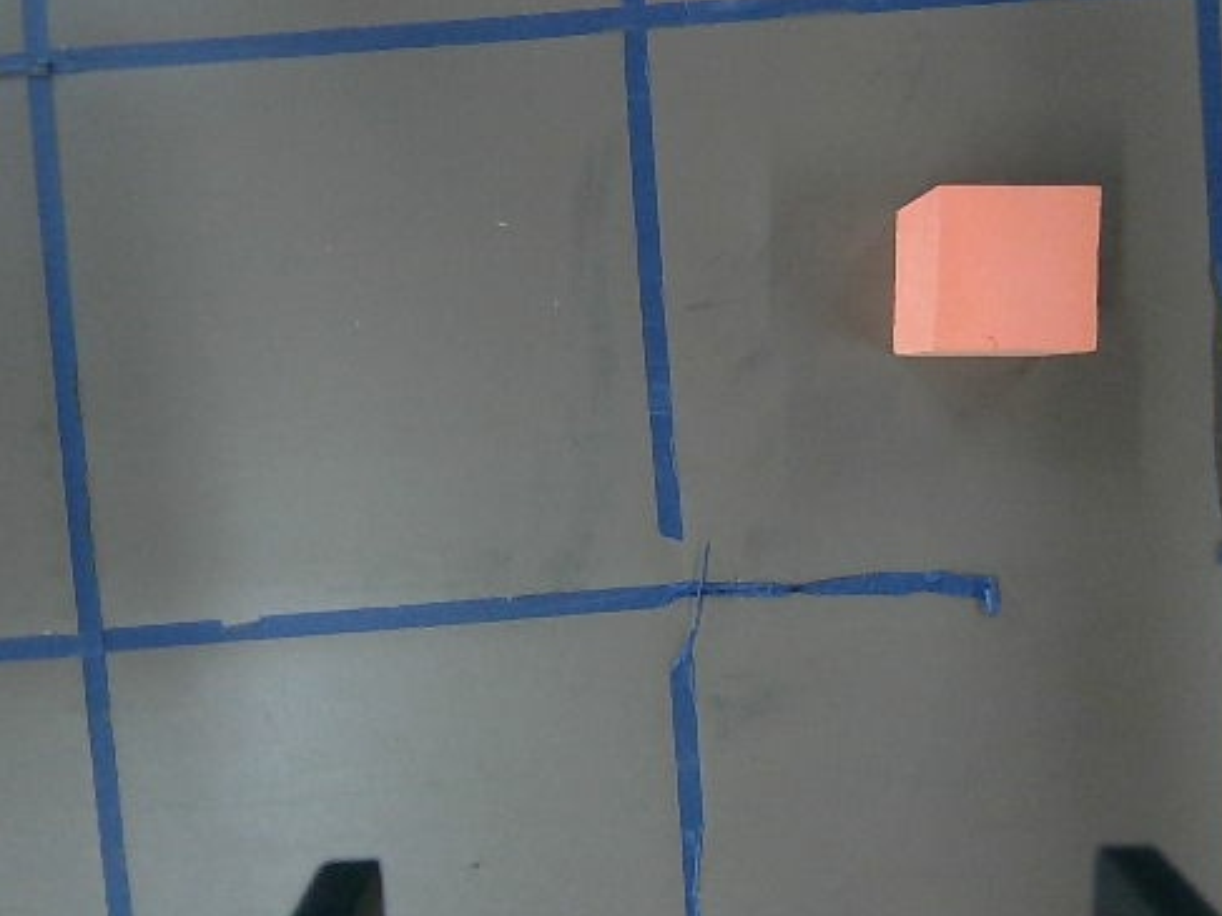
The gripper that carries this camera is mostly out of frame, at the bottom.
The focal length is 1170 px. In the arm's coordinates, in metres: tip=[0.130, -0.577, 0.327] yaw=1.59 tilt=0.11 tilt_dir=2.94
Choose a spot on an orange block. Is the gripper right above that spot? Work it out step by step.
Orange block: pixel (994, 257)
Spot straight below the gripper: (663, 600)
Gap right in the image ≈ 0.119 m
Gap up in the image ≈ 0.129 m
Image right, in the arm's axes = (cos(yaw), sin(yaw)) = (cos(1.59), sin(1.59)) = (-0.019, 1.000)
Image up, in the arm's axes = (-sin(yaw), cos(yaw)) = (-1.000, -0.019)
Move = gap right × image right + gap up × image up = 0.119 × (-0.019, 1.000) + 0.129 × (-1.000, -0.019) = (-0.131, 0.117) m
Target = tip + move = (0.130, -0.577) + (-0.131, 0.117) = (-0.001, -0.460) m
Length of the move = √((-0.131)² + 0.117²) = 0.176 m
Lined up (within 0.02 m)? 0.176 ≥ 0.02, so no
